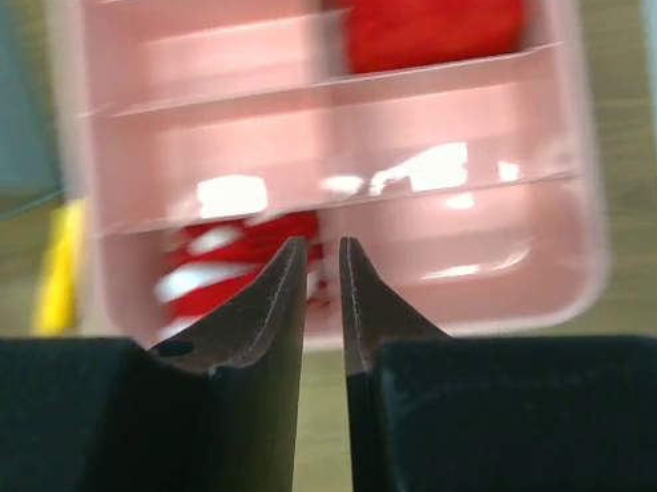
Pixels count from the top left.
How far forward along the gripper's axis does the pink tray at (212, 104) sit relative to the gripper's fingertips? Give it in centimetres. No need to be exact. 14 cm
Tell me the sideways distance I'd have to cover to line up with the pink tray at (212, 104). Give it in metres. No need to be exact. 0.07 m to the left
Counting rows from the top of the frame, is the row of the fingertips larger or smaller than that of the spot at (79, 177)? larger
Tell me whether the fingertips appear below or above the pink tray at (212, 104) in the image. below
